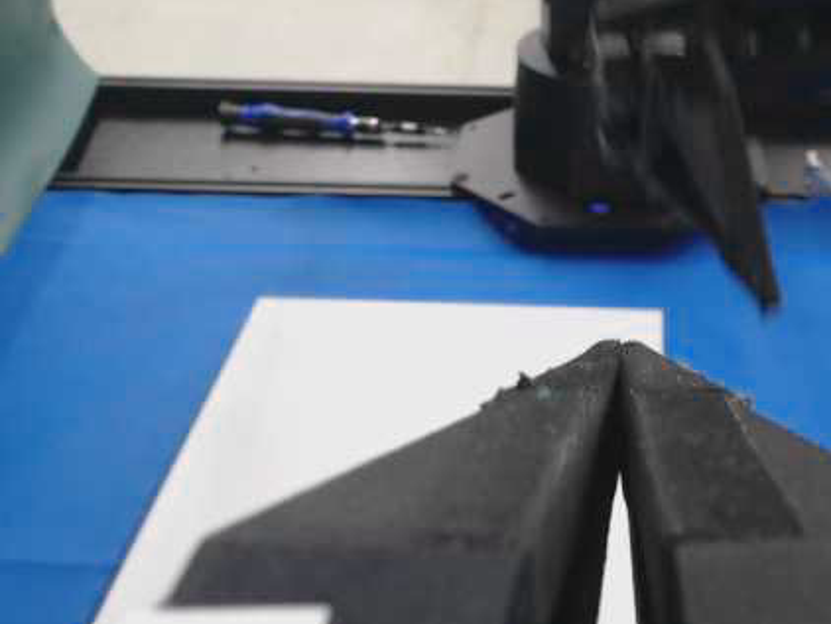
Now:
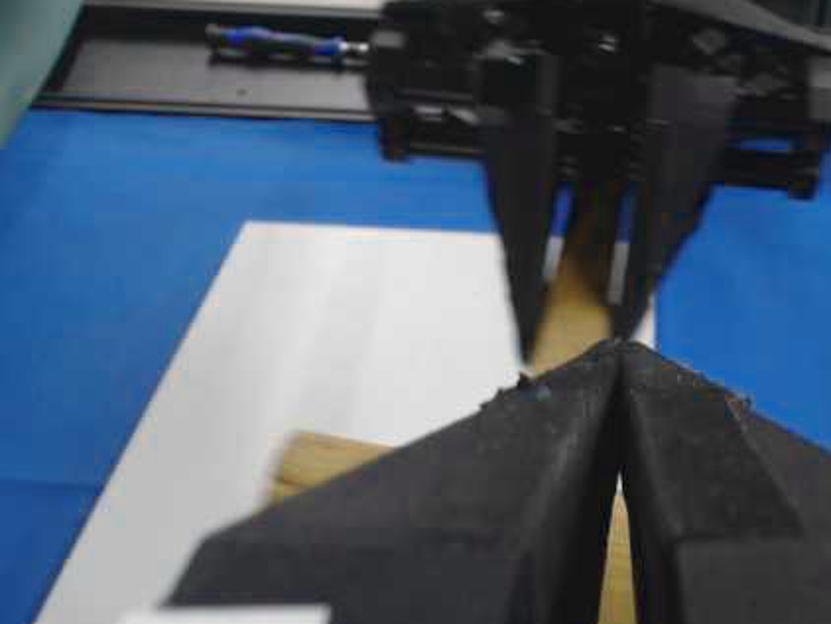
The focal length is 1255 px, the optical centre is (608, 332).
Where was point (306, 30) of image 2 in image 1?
[316, 105]
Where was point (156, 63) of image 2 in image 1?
[170, 142]
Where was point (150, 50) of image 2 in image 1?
[164, 129]
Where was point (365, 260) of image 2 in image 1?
[376, 334]
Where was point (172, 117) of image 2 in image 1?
[186, 195]
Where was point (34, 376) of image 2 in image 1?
[52, 456]
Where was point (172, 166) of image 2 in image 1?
[186, 243]
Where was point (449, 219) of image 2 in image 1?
[460, 291]
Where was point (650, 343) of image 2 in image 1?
hidden
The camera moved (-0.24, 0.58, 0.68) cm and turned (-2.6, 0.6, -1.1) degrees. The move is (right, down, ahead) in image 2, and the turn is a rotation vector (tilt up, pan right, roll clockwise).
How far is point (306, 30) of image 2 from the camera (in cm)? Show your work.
Same point in image 1: (316, 105)
Lens distortion: small
Without the rotation = (316, 105) rotated by (2.6, -0.6, 1.1) degrees = (304, 39)
Parallax in y = 39 - 30 = 9 px, too small to triangulate
Depth by eye ≈ 93.2 cm
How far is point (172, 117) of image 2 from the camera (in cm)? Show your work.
Same point in image 1: (186, 195)
Lens distortion: small
Without the rotation = (186, 195) rotated by (2.6, -0.6, 1.1) degrees = (172, 128)
Parallax in y = 128 - 117 = 11 px
Pixels from centre = 128 - 332 = -204 px
Depth = (focal length × move down - pixels from centre × move ahead) / parallax = (1255 × 0.58 - (-204) × 0.68) / 11 = (727.9 - (-138.72)) / 11 = 866.62 / 11 = 78.8 cm
